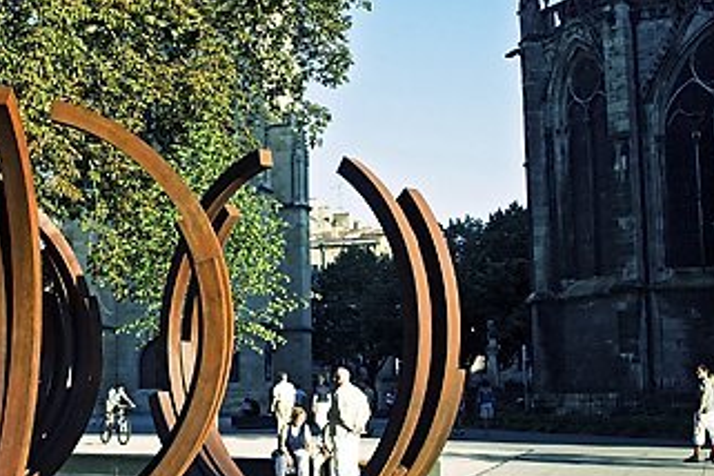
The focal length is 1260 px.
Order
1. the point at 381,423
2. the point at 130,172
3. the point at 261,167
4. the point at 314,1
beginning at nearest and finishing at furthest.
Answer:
the point at 261,167 < the point at 130,172 < the point at 314,1 < the point at 381,423

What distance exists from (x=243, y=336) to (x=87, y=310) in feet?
95.6

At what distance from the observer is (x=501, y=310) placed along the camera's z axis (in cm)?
6108

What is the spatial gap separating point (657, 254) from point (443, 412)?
1299 inches

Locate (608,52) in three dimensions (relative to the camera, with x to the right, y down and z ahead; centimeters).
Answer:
(867, -643, 4465)

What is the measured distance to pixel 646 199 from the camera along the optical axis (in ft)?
144

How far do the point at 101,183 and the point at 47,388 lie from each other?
8300mm

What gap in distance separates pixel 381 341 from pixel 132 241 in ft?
152

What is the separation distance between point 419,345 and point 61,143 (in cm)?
816

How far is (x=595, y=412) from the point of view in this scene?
141ft

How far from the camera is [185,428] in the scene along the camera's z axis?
9.64 metres

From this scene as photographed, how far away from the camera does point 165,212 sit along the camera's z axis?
2118 cm

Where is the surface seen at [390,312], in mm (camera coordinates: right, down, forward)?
(1734, 3976, 67125)

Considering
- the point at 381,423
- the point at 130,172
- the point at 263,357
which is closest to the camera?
the point at 130,172

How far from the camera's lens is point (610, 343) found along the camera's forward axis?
44.0 meters

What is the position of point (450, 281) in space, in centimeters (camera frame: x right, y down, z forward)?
(85, 40, 1169)

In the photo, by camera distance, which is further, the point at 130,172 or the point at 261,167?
the point at 130,172

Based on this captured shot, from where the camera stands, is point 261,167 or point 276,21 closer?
point 261,167

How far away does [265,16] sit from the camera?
24746mm

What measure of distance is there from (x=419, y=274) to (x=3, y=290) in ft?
15.2

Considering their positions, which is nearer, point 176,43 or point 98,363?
point 98,363

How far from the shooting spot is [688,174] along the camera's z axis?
44.2 meters

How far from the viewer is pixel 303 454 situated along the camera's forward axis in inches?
625
